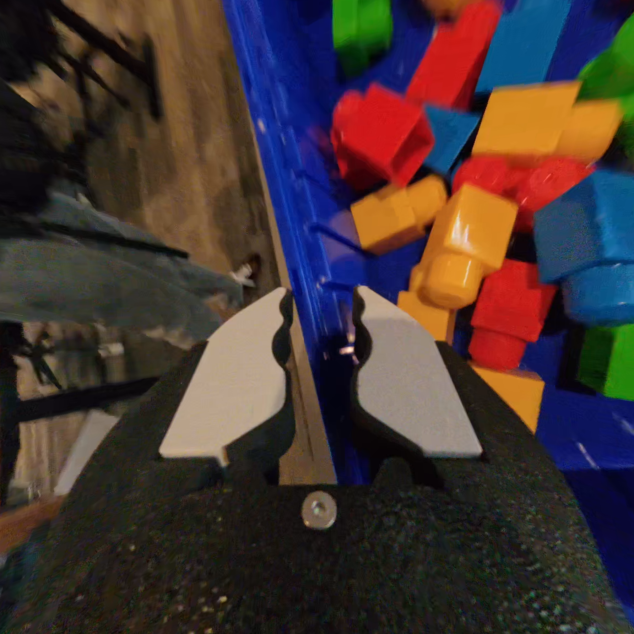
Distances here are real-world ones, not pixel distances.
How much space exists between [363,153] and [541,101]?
9.0cm

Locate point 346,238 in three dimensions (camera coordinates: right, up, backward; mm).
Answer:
(19, 48, -177)

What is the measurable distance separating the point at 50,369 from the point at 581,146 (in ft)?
10.193

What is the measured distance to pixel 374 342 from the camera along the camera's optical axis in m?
0.091

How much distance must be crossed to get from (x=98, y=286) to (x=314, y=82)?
2.089 ft

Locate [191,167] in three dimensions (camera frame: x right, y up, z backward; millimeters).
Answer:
(-684, 822, -1590)

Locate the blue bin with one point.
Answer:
(276,97)

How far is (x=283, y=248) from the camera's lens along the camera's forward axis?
5.70 inches

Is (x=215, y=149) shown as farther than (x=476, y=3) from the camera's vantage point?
Yes

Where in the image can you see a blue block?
(605, 241)

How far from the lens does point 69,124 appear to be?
2.370 metres

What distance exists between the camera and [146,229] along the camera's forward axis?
181.6 centimetres

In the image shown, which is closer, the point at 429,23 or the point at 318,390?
the point at 318,390

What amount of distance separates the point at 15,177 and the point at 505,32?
0.609 m

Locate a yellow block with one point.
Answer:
[461,241]

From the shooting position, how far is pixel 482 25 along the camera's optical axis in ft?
0.516

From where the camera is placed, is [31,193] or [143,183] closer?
[31,193]

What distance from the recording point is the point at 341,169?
0.672ft

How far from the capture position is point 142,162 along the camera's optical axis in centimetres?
184.4

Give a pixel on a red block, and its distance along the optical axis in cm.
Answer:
(381, 137), 15.6 cm

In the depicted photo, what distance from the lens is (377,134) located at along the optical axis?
157 mm
